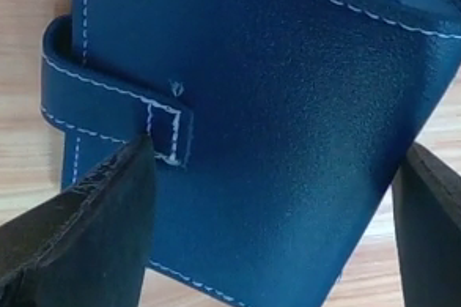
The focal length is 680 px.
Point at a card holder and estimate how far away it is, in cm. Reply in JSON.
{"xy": [265, 36], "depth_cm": 12.2}
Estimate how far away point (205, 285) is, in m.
0.16
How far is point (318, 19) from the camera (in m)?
0.12
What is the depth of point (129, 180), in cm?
11.9
